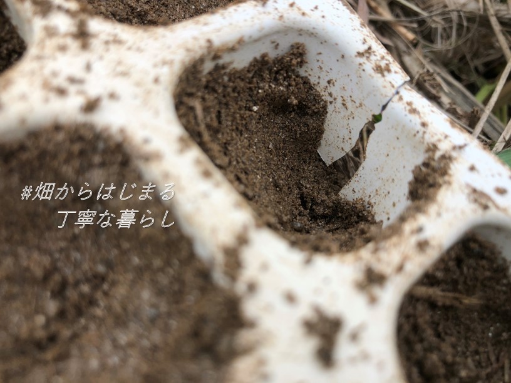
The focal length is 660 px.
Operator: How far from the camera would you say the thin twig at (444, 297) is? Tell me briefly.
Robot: Looks like 129 mm.
